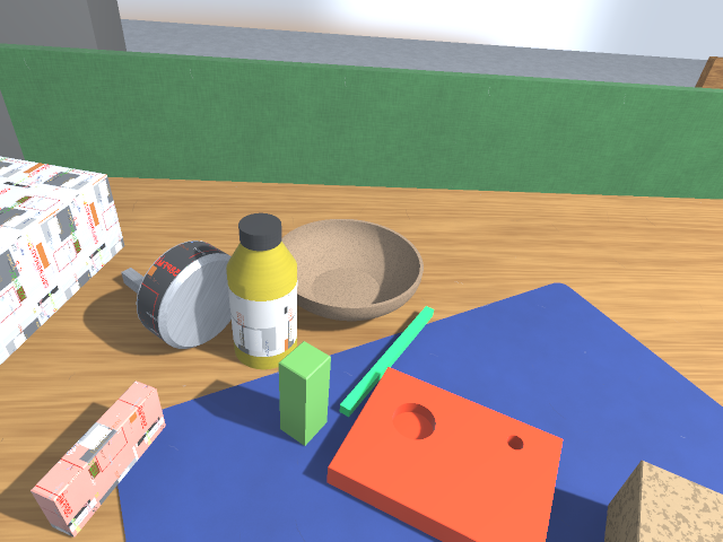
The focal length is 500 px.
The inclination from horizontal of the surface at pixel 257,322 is 90°.
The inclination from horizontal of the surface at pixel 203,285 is 90°.
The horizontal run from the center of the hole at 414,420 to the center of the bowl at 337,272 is 172mm.
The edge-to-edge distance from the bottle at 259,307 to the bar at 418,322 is 64mm.
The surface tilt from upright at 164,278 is 54°.
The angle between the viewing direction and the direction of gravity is 53°.
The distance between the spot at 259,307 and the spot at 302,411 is 83mm.
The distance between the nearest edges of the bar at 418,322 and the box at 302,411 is 14mm.
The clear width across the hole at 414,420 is 31mm.
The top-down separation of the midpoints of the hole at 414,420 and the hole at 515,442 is 71mm.
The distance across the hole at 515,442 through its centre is 12mm.
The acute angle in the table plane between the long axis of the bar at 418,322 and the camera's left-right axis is 57°.
